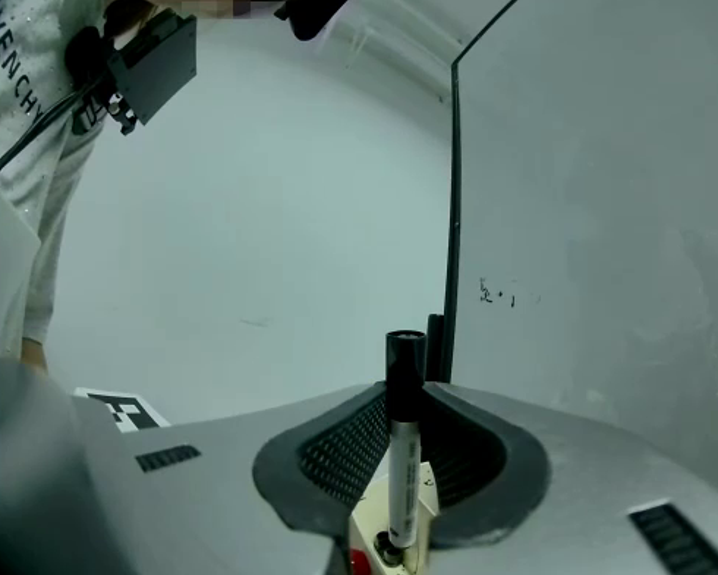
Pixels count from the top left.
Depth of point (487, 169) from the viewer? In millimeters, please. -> Looks like 231 mm.
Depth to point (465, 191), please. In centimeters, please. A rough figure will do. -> The depth is 27 cm.
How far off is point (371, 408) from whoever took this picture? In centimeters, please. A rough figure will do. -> Looks like 9 cm.
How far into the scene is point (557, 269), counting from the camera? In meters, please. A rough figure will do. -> Approximately 0.13 m.
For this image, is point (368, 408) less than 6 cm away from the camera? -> Nope
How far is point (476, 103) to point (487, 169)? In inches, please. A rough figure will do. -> That's roughly 6 in.
